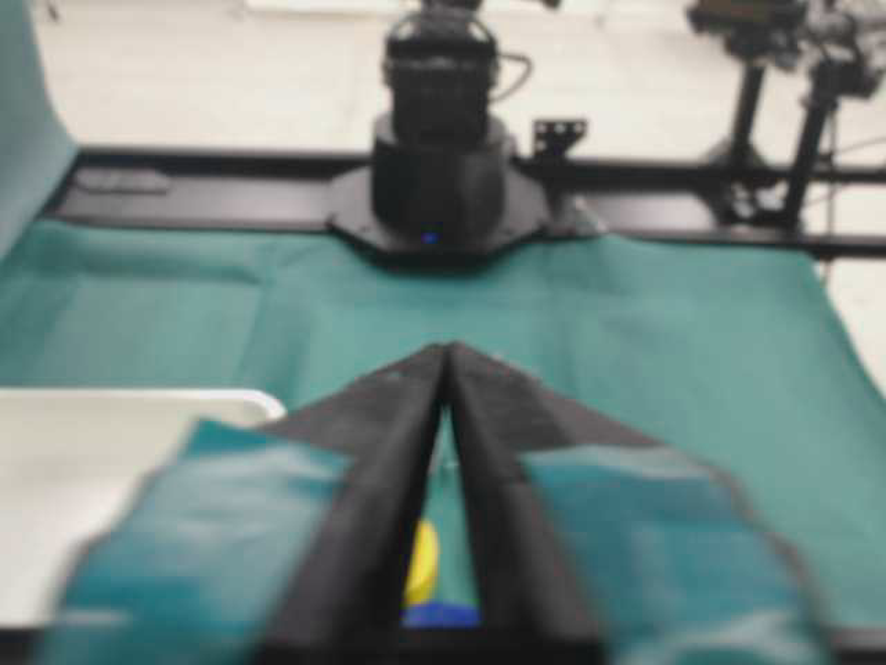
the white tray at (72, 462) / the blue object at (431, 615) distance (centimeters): 26.1
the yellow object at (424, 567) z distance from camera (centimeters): 45.2
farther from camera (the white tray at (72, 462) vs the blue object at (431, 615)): white tray
